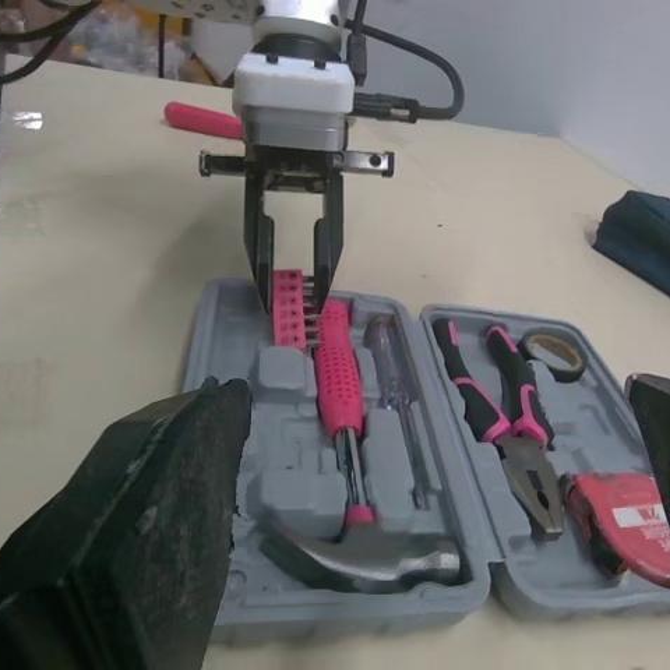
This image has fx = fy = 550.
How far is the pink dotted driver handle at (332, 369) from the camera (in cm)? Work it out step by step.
True span: about 2.1 cm
Opposite edges: (315, 371), (357, 367)
Span in the image = sqrt((357 - 315)^2 + (371 - 367)^2) = 42 px
Distance from the camera = focal length * true span / span in the image = 550 * 2.1 / 42 = 27.5 cm
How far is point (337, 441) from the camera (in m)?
0.243
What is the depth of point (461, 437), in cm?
26.0
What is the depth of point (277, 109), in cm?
23.5
